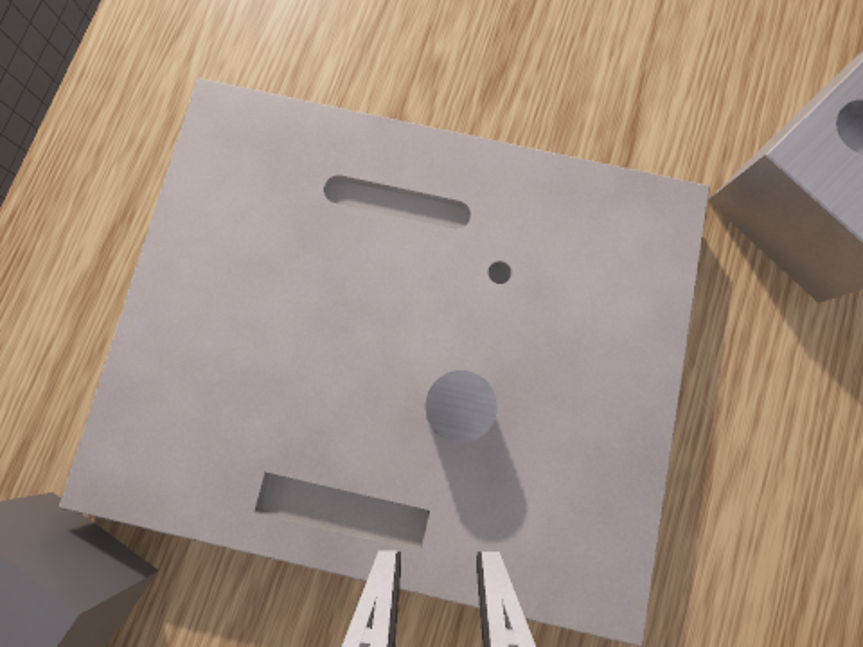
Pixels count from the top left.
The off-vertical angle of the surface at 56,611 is 89 deg.
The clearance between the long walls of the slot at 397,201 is 1 cm.
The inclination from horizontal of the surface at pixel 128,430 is 0 deg.
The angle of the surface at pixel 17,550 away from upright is 0 deg.
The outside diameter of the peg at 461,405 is 2 cm.
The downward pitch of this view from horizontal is 80 deg.
